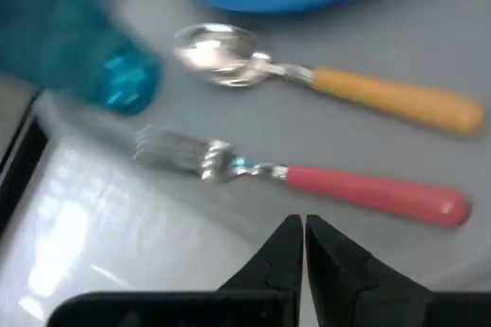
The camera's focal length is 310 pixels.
If you packed items into a bag while scanning the picture left to right, would the pink handle at (434, 204) go in after the fork at (168, 150)?
=> yes
Horizontally speaking, is the fork at (168, 150) between the pink handle at (434, 204) and the right edge of the image?
=> no
